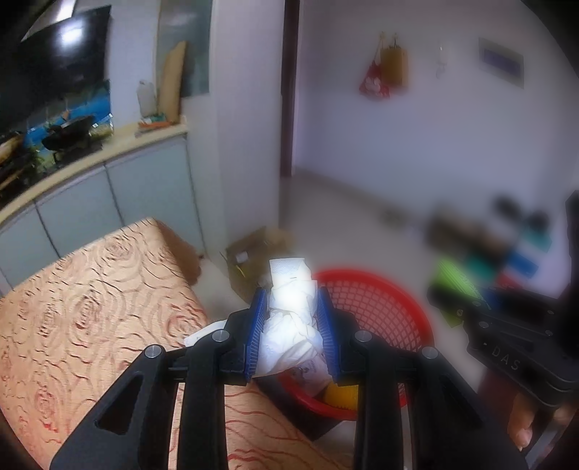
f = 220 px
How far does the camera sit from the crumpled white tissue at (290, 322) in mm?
102 mm or so.
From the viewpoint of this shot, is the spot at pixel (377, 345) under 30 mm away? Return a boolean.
false
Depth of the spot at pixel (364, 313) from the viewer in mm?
The depth is 328 mm.
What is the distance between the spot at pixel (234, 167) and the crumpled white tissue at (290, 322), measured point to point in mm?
Around 798 mm.
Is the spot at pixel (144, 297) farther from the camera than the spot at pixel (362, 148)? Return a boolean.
false
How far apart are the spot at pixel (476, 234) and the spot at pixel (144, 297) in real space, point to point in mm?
Close to 1750 mm.
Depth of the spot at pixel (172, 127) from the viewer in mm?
769 mm, roughly.
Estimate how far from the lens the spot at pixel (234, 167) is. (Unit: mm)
Around 804 mm.
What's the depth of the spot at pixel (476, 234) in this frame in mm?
Estimated at 1150 mm.
